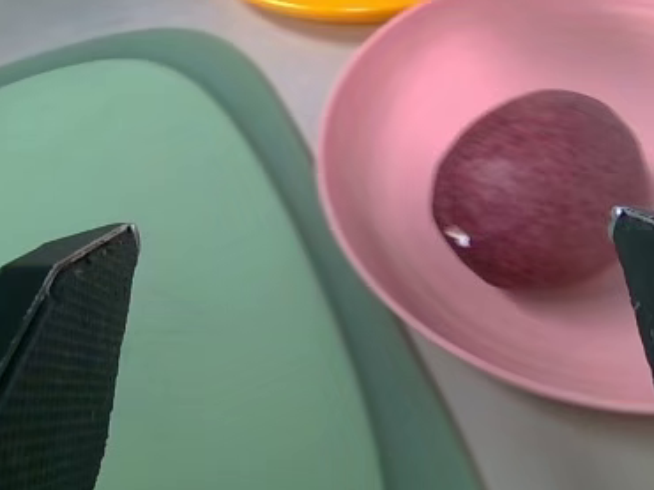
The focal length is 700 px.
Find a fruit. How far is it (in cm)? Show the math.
Pixel: (527, 188)
Edge pixels: (446, 240), (639, 143)
Apparent span = sqrt((639 - 446)^2 + (240 - 143)^2) = 216 px
True span: about 6.4 cm
Depth = focal length * true span / apparent span = 700 * 6.4 / 216 = 20.7 cm
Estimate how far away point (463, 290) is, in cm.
22.2
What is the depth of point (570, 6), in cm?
29.2
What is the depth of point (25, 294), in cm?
7.2
